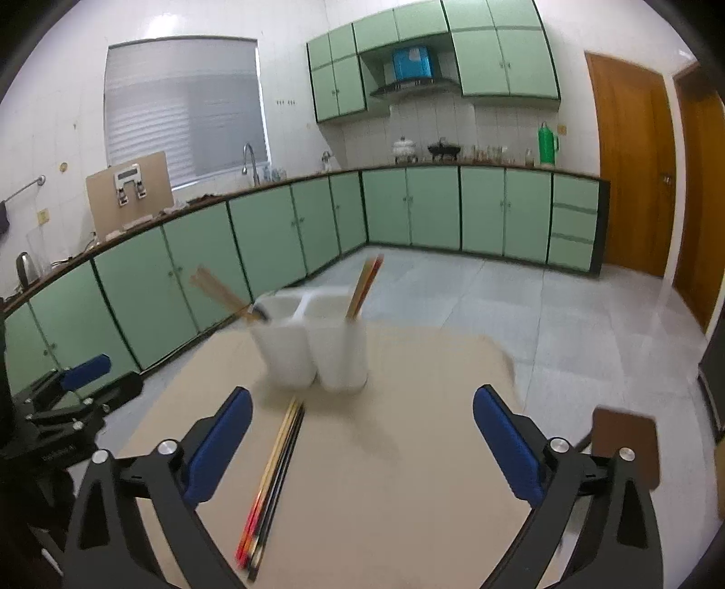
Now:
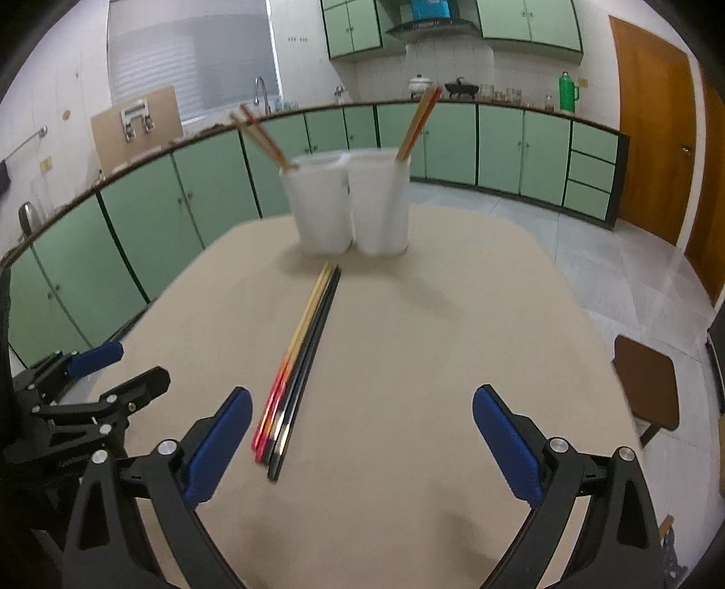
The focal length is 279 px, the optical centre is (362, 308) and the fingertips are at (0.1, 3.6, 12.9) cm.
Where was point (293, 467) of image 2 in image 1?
[267, 573]
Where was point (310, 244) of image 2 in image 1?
[279, 378]
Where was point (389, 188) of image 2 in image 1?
[341, 344]
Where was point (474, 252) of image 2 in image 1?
[426, 385]
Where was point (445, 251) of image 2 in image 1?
[399, 386]
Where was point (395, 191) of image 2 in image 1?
[347, 346]
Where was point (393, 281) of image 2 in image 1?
[349, 423]
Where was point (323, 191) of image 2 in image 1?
[286, 342]
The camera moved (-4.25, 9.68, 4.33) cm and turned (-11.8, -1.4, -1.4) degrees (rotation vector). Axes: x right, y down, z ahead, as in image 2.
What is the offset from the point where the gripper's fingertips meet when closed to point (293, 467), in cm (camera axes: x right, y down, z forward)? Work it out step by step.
In image 1: (267, 573)
Lens distortion: too large to triangulate
Estimated depth ≈ 14.9 cm
Right of the camera ≈ -4.3 cm
Down from the camera ≈ 9.9 cm
Offset = (right, down, depth) - fingertips = (-4.3, 9.9, 14.9) - (0.1, 3.6, 12.9) = (-4.4, 6.3, 2.0) cm
Between the fingers? no
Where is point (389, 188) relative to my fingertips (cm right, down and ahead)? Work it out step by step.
In image 1: (341, 344)
Lens distortion: too large to triangulate
Estimated depth ≈ 26.7 cm
Right of the camera ≈ 2.8 cm
Down from the camera ≈ -12.4 cm
Offset = (right, down, depth) - fingertips = (2.8, -12.4, 26.7) - (0.1, 3.6, 12.9) = (2.7, -16.0, 13.8) cm
Between the fingers? no
